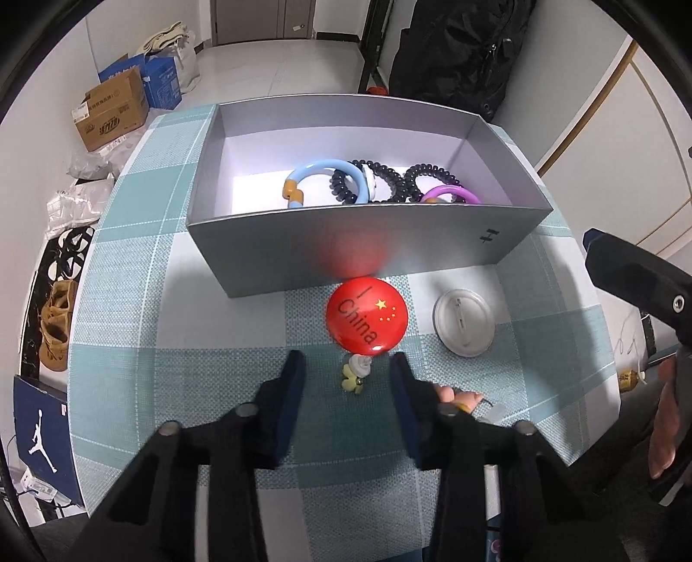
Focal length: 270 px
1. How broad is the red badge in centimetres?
4.2
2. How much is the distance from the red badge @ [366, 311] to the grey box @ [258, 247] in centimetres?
6.3
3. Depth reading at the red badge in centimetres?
13.5
